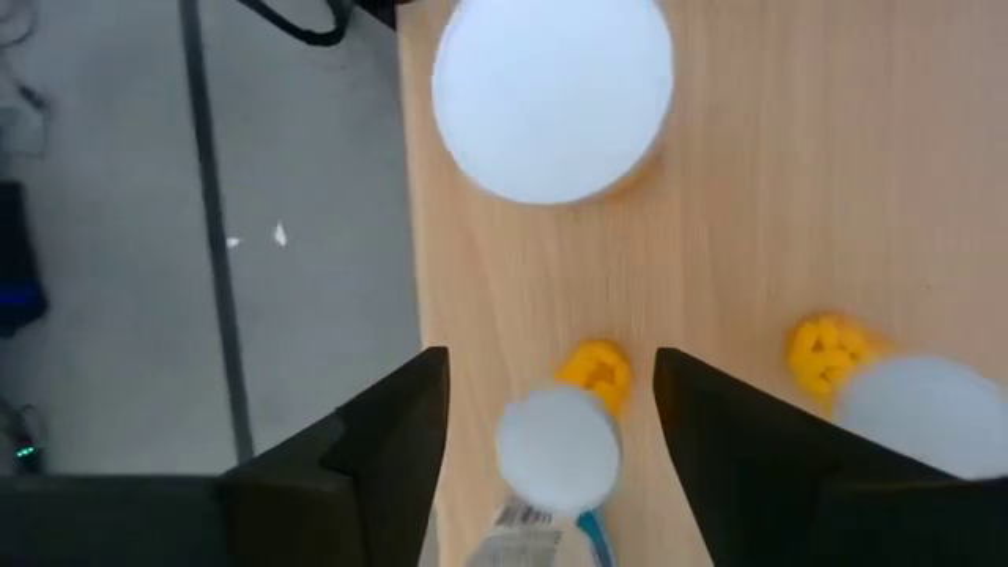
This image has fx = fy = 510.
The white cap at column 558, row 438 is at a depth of 10 cm.
